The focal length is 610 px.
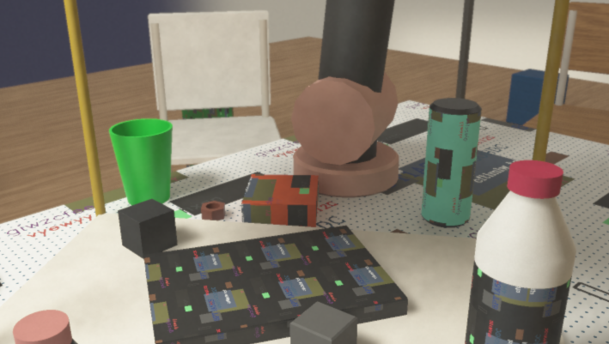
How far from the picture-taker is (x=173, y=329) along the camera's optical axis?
0.460 metres

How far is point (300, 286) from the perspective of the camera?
515 mm

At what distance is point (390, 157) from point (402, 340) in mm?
339

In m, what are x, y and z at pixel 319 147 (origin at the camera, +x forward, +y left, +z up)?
(0.742, -0.018, 0.029)

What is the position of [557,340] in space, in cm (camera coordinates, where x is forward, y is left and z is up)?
(39.2, -16.1, -10.8)

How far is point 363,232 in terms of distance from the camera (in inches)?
25.28

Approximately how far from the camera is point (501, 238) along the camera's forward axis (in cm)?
37.2

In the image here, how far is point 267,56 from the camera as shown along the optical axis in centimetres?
222.1

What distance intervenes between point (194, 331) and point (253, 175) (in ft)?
1.002

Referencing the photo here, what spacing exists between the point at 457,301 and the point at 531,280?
165mm

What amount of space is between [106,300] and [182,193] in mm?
252

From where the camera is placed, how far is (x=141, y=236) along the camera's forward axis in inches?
22.90

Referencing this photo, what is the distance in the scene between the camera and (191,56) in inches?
85.98

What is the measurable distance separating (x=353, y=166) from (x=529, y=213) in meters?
0.391

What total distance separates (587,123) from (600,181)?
60.83 inches

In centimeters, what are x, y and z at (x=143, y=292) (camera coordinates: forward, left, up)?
(53.6, 14.3, -10.7)

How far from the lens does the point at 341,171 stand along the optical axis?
734mm

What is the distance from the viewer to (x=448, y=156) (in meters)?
0.637
